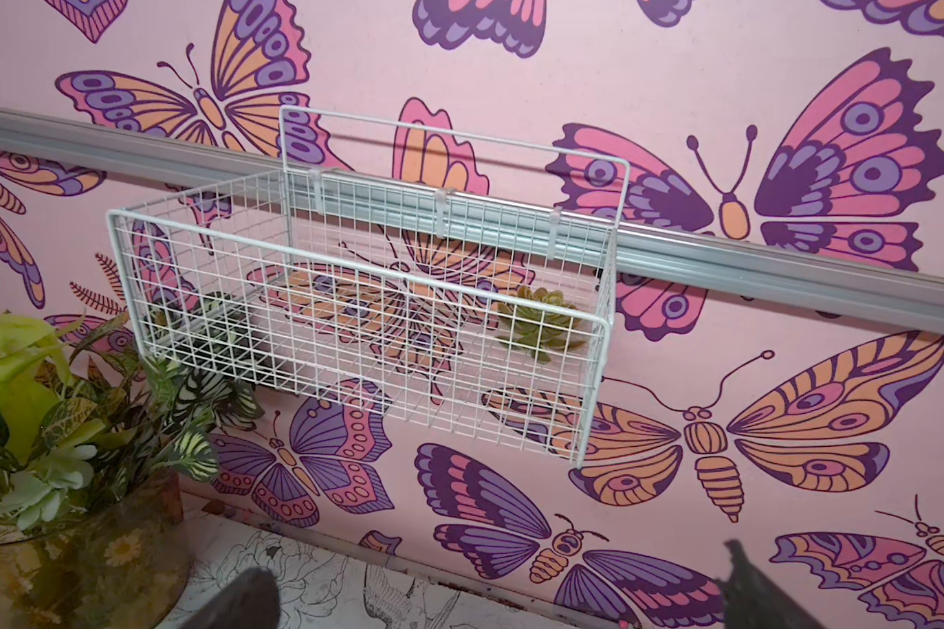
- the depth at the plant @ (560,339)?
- 32.8 centimeters
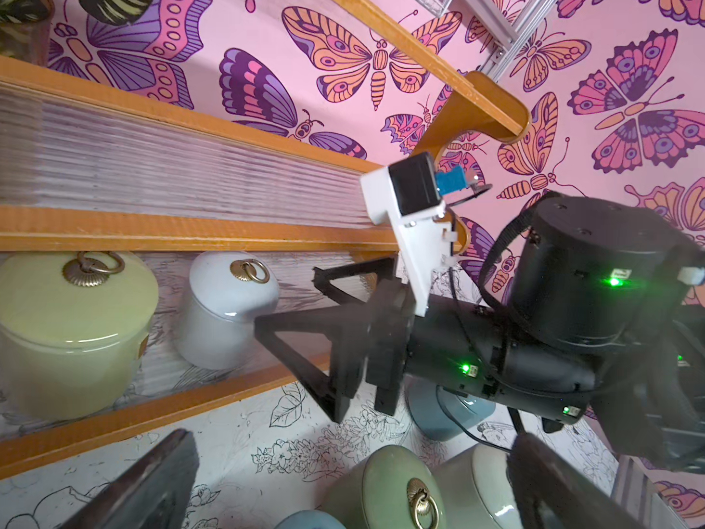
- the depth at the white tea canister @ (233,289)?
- 25.2 centimeters
